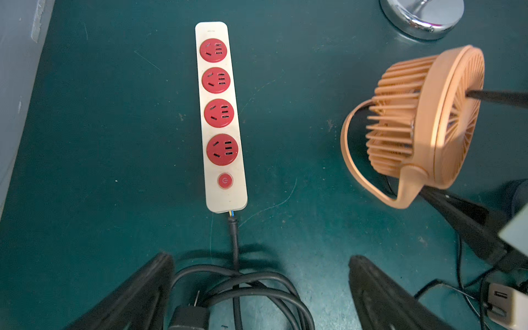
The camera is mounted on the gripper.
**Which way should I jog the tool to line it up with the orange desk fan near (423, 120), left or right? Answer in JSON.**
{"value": "right"}

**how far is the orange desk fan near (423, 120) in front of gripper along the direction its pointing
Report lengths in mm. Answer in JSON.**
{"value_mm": 93}

